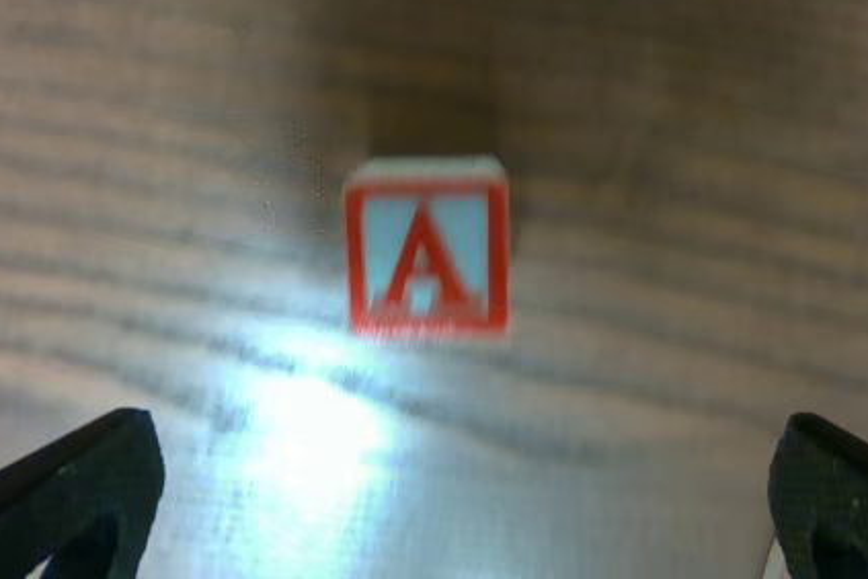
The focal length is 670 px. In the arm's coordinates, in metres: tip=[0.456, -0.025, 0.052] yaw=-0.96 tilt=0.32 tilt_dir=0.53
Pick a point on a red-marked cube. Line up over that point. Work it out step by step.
Red-marked cube: pixel (425, 202)
Where the gripper would land: (449, 320)
Gap right in the picture ≈ -0.005 m
Gap up in the picture ≈ 0.031 m
Picture right, in the arm's axes = (cos(yaw), sin(yaw)) = (cos(-0.96), sin(-0.96)) = (0.574, -0.819)
Picture up, in the arm's axes = (-sin(yaw), cos(yaw)) = (0.819, 0.574)
Move = gap right × picture right + gap up × picture up = -0.005 × (0.574, -0.819) + 0.031 × (0.819, 0.574) = (0.023, 0.022) m
New position = tip + move = (0.456, -0.025) + (0.023, 0.022) = (0.479, -0.003) m
Length of the move = √(0.023² + 0.022²) = 0.032 m
Lined up before the move (within 0.02 m)? 0.032 ≥ 0.02, so no
